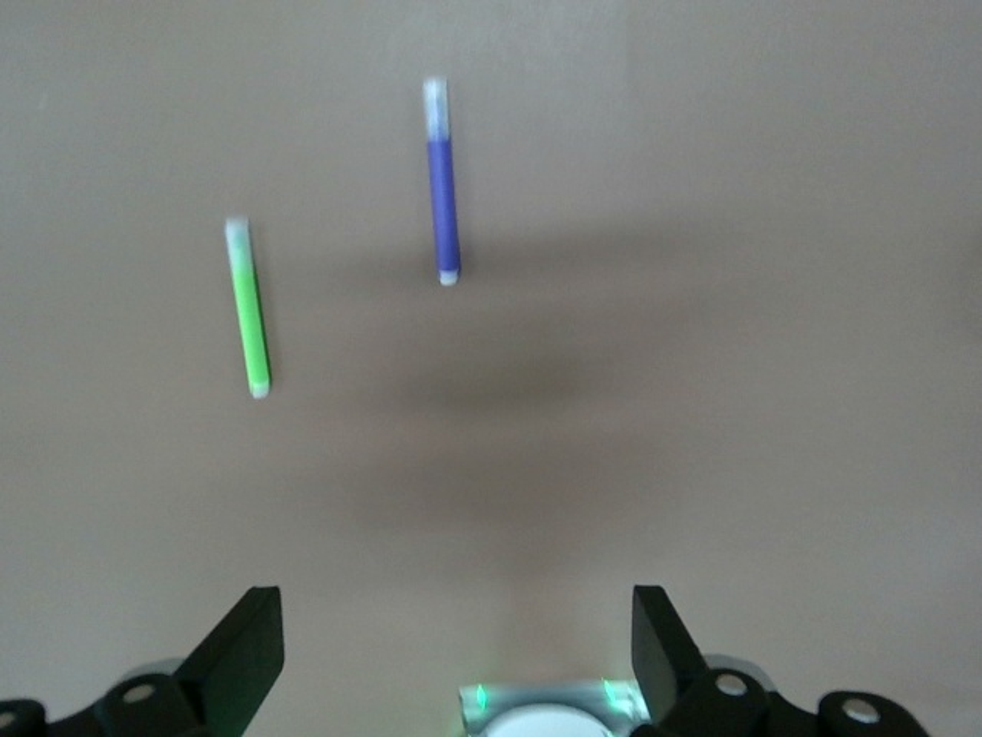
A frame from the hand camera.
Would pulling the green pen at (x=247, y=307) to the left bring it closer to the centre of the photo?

No.

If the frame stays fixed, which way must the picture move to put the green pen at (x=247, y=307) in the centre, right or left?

Right.

